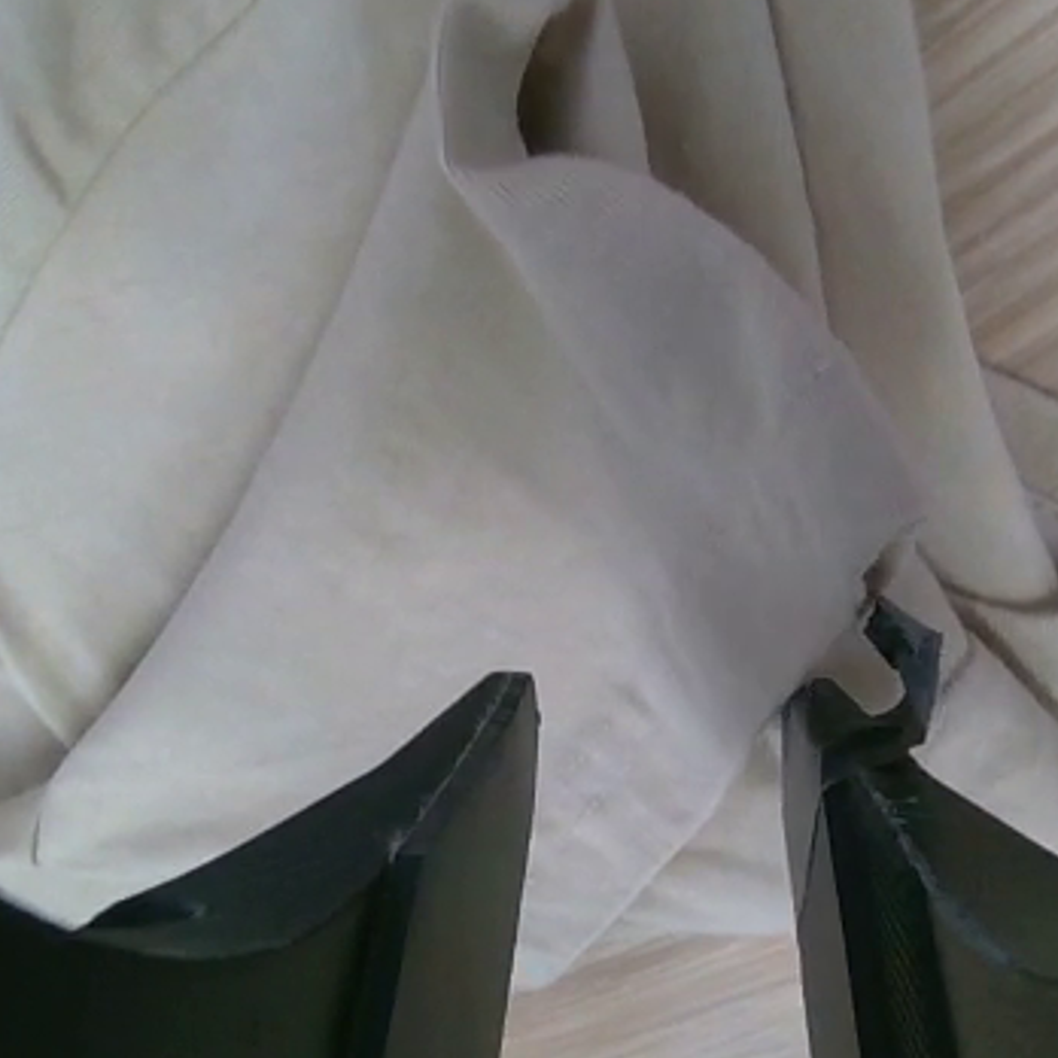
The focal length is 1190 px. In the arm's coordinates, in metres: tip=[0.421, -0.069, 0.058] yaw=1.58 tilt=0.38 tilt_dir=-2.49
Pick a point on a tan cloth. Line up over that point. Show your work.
Tan cloth: pixel (311, 278)
Going straight down, the gripper lands at: (692, 607)
Offset right in the image ≈ -0.062 m
Offset up in the image ≈ 0.036 m
Image right, in the arm's axes = (cos(yaw), sin(yaw)) = (cos(1.58), sin(1.58)) = (-0.009, 1.000)
Image up, in the arm's axes = (-sin(yaw), cos(yaw)) = (-1.000, -0.009)
Move = offset right × image right + offset up × image up = -0.062 × (-0.009, 1.000) + 0.036 × (-1.000, -0.009) = (-0.035, -0.062) m
Target = tip + move = (0.421, -0.069) + (-0.035, -0.062) = (0.386, -0.131) m
Distance to move = √((-0.035)² + (-0.062)²) = 0.071 m
Lined up before the move (within 0.02 m)? 0.071 ≥ 0.02, so no
